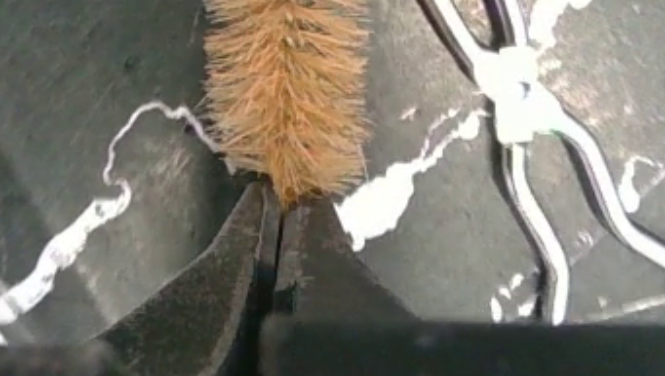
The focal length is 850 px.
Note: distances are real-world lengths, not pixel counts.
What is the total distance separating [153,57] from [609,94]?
0.089 meters

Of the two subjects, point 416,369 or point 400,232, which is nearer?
point 416,369

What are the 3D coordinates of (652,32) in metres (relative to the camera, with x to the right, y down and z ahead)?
(0.062, -0.030, 0.161)

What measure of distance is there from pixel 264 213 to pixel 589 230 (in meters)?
0.079

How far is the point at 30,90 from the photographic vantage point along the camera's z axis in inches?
6.39

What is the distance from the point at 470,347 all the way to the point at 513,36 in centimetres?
13.2

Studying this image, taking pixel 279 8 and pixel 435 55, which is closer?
pixel 279 8

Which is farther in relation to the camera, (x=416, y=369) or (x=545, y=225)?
(x=545, y=225)

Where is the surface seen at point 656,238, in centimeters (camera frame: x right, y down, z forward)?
(6.6, 1.0, 17.4)

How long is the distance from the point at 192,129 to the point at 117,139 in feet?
0.048

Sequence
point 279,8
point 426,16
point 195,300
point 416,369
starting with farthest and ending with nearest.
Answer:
point 426,16 > point 279,8 > point 195,300 > point 416,369

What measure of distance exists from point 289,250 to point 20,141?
81 millimetres

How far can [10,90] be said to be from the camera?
16.2 cm

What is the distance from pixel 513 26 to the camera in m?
0.158

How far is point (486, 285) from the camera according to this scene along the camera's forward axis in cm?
17.7

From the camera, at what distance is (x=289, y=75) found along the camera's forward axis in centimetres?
13.0

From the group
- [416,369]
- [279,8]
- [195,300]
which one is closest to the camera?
[416,369]

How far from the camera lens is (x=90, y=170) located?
0.549 feet

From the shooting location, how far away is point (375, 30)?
0.159 m

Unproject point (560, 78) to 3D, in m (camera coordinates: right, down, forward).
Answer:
(0.044, -0.021, 0.163)

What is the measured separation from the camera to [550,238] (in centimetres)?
17.0

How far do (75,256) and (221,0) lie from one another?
7.1cm

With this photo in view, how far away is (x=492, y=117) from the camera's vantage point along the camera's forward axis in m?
0.166
